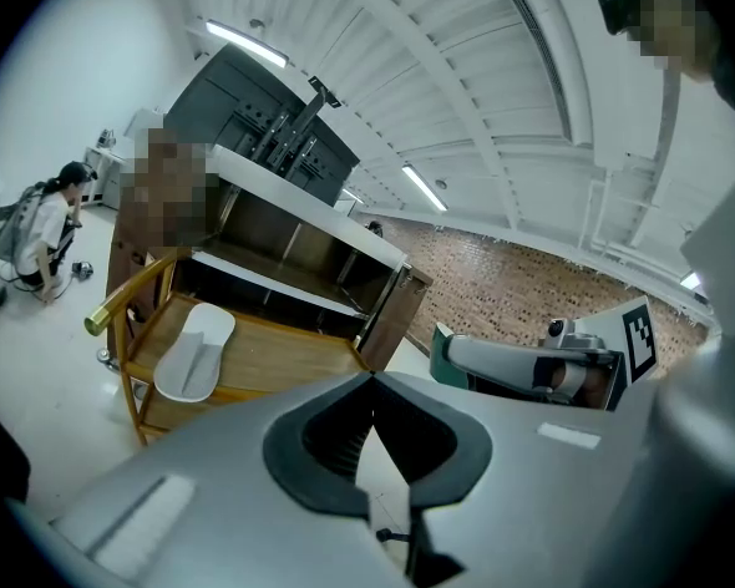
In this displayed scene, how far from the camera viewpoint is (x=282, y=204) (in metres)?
0.472

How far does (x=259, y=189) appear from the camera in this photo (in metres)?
0.430

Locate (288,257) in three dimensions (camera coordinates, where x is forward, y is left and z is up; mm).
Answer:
(939, 418, 191)

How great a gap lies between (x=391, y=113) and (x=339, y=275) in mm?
2619

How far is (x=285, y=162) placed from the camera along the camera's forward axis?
0.878 m

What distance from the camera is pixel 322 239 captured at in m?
0.985

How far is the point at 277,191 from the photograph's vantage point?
0.451m

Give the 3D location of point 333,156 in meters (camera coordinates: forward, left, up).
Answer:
(1.088, 0.240, 0.935)

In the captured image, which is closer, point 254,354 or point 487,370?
point 487,370

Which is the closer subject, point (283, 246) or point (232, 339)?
point (232, 339)

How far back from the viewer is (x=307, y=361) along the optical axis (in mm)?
517

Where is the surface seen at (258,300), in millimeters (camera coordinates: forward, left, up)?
(958, 600, -42)

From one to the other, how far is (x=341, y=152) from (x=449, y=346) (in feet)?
4.787

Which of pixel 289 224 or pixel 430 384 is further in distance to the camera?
pixel 289 224

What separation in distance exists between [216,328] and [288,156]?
976mm

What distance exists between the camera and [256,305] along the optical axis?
0.964m

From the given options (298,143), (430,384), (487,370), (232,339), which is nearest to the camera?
(430,384)

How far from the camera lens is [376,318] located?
0.810 meters

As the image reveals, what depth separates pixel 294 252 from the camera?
94.6 centimetres

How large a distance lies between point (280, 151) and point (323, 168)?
303mm

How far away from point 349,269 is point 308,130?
0.893 m

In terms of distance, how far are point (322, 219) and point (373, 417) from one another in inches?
21.60

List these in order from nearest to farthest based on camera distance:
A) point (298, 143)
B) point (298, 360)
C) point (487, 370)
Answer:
point (487, 370) → point (298, 360) → point (298, 143)
